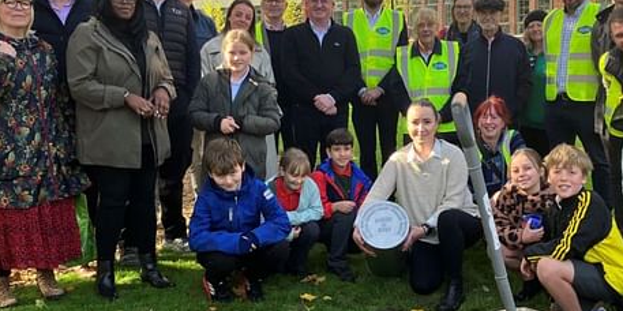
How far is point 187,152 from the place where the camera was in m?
5.36

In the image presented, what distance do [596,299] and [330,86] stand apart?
282 centimetres

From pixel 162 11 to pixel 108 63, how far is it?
0.89 meters

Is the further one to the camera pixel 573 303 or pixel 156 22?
pixel 156 22

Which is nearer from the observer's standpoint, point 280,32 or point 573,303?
point 573,303

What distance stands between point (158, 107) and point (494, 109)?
2041 mm

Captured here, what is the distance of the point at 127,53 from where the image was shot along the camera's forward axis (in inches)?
173

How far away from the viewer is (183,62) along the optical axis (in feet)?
17.0

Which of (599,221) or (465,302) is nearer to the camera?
(599,221)

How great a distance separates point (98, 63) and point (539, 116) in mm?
3303

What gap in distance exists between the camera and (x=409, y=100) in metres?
5.82

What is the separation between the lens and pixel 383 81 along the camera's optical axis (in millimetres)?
6066

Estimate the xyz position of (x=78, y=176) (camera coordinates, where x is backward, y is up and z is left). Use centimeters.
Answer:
(-448, -12, 133)

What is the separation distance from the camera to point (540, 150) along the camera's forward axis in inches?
232

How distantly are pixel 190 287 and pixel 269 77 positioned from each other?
157cm

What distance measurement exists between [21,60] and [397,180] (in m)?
2.16

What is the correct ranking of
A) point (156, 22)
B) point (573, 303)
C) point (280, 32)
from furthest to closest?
point (280, 32) > point (156, 22) > point (573, 303)

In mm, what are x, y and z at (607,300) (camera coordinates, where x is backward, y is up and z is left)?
(-3630, -725, -1474)

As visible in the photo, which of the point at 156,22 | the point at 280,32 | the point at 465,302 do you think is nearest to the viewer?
the point at 465,302

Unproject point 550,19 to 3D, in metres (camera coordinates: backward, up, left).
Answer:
(-5.31, 0.98, -1.71)

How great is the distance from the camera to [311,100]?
19.0 feet

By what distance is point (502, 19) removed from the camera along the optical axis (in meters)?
5.78

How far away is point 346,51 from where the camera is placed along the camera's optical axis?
581 centimetres
